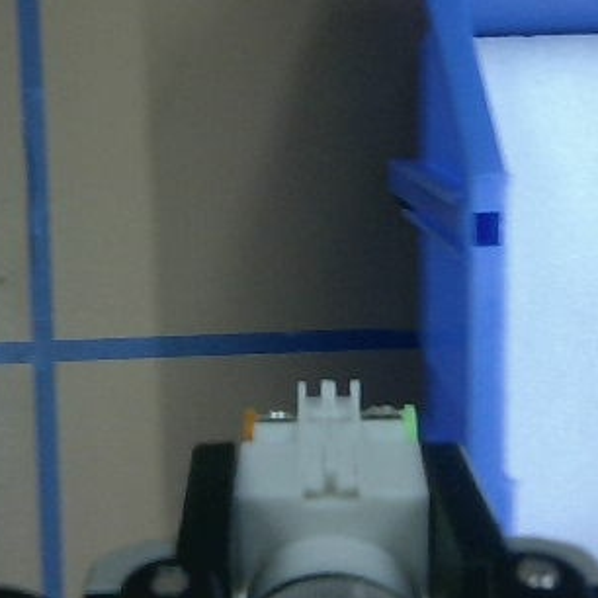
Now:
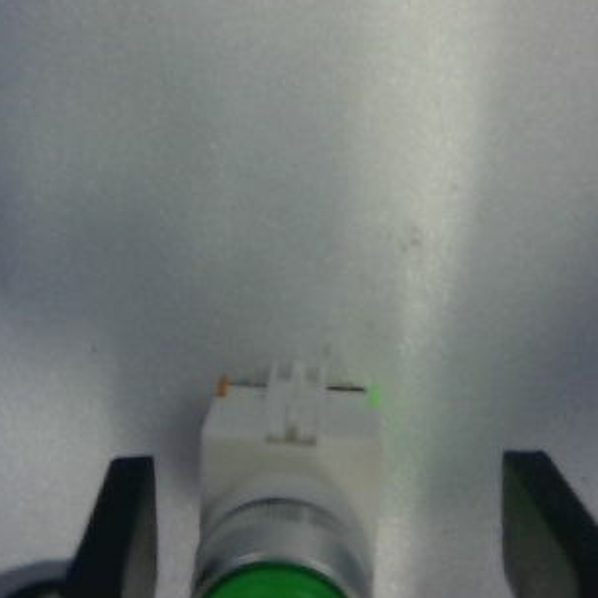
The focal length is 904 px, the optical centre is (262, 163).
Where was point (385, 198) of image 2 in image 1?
out of view
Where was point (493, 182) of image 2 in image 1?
out of view
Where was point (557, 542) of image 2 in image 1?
on the gripper
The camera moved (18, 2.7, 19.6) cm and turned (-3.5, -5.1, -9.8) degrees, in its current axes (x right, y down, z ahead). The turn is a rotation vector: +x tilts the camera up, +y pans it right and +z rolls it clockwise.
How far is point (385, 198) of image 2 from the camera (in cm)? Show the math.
Same point in image 1: out of view, so can't triangulate
Estimated depth ≈ 19.9 cm
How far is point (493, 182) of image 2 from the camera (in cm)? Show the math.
Same point in image 1: out of view, so can't triangulate
Estimated depth ≈ 19.6 cm
